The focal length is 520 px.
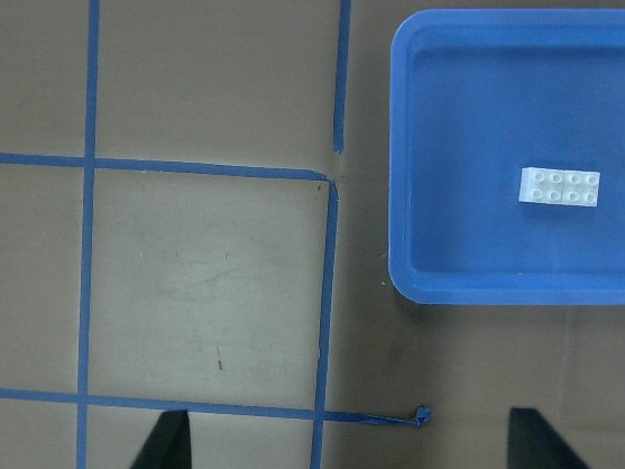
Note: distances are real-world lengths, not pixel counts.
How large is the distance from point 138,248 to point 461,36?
0.371 meters

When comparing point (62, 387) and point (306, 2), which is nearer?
point (306, 2)

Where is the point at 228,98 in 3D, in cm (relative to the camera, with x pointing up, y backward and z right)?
(13.2, -50.0, -8.1)

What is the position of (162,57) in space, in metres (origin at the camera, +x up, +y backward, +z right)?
(0.171, -0.498, -0.145)

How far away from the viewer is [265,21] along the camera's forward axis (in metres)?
0.492

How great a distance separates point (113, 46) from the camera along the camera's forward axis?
0.498 meters

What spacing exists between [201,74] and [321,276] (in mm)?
228

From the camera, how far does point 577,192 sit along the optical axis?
18.85 inches

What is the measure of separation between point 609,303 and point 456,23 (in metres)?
0.293

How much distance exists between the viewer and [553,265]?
506 millimetres

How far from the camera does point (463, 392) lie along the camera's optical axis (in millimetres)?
522

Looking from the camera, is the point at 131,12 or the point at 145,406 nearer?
the point at 131,12

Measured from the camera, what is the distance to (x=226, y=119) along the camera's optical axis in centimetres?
50.2

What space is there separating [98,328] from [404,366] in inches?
12.24

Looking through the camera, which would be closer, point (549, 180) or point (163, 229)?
point (549, 180)

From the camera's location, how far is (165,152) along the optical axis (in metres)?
0.507

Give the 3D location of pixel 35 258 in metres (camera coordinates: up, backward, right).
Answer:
(-0.024, -0.521, -0.278)

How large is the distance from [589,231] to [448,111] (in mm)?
180

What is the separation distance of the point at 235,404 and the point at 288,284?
136 mm

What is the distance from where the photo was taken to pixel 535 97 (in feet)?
1.606

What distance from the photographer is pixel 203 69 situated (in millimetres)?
498
